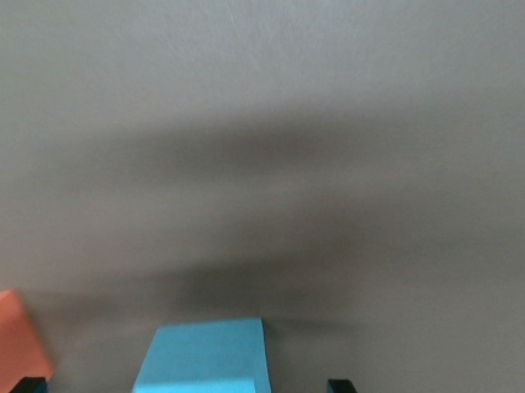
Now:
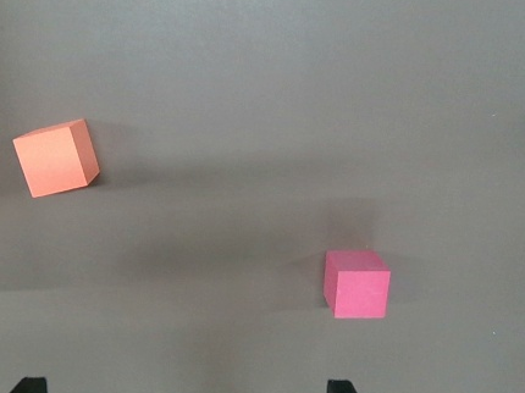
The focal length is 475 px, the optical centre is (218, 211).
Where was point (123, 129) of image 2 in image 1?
[87, 305]
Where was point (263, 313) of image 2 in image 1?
out of view
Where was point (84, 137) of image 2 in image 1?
[11, 326]
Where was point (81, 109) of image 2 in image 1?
[6, 272]
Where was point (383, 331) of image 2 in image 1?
out of view
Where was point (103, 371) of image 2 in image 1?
out of view
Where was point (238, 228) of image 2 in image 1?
out of view
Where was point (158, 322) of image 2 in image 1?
out of view
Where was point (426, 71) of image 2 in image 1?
out of view
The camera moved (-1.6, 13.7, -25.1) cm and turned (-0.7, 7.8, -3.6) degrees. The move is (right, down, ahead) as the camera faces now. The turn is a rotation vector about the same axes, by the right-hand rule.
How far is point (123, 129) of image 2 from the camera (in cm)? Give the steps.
Same point in image 1: (87, 305)
Lens distortion: small
With the camera's turn undone = (87, 305) rotated by (0.7, -7.8, 3.6) degrees = (9, 293)
Disparity in y = 293 - 129 = 164 px
Pixels from centre = 293 - 211 = 82 px
Depth = (focal length · move down - pixels from centre · move ahead) / disparity = (475 · 13.7 - 82 · (-25.1)) / 164 = (6507.5 - (-2058.2)) / 164 = 8565.7 / 164 = 52.2 cm
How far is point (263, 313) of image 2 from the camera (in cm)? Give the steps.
Same point in image 1: out of view, so can't triangulate
Estimated depth ≈ 60.1 cm
